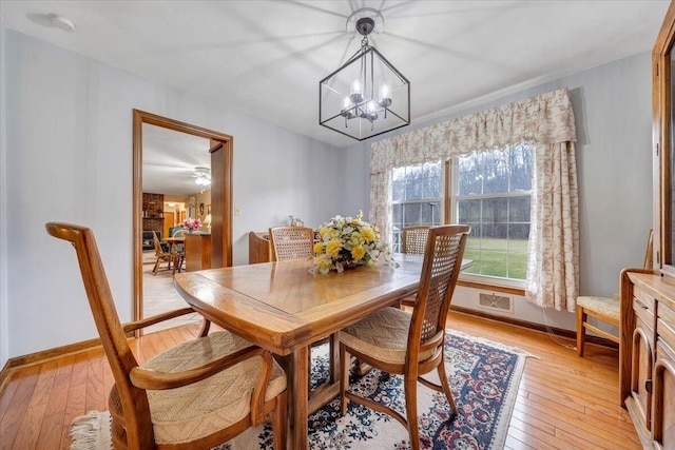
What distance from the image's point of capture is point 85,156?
212cm

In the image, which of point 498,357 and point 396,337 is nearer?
point 396,337

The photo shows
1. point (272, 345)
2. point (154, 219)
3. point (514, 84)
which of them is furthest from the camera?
point (154, 219)

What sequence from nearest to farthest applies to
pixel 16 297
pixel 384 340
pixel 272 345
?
pixel 272 345
pixel 384 340
pixel 16 297

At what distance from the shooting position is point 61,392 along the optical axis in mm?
1598

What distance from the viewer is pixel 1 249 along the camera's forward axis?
5.81ft

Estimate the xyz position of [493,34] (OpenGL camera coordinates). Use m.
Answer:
(1.14, 1.40, -1.84)

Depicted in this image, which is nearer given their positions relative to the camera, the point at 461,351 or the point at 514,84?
the point at 461,351

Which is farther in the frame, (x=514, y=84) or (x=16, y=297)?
(x=514, y=84)

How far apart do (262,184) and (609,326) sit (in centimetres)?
382

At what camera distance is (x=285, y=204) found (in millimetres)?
3688

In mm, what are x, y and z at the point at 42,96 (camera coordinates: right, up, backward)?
(-2271, 991, -1940)

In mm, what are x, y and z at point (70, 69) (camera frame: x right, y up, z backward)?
(-2166, 1265, -2041)

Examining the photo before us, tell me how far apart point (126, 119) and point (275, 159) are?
5.37ft

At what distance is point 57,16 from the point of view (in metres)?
1.68

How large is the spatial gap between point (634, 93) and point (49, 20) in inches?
174

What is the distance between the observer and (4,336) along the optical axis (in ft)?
5.80

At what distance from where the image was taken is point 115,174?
227 cm

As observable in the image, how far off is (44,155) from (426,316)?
2951 millimetres

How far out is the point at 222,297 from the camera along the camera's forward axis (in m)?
0.97

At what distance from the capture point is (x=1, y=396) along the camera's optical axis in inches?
60.5

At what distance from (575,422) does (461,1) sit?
8.26 ft

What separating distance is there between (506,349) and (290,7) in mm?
3033
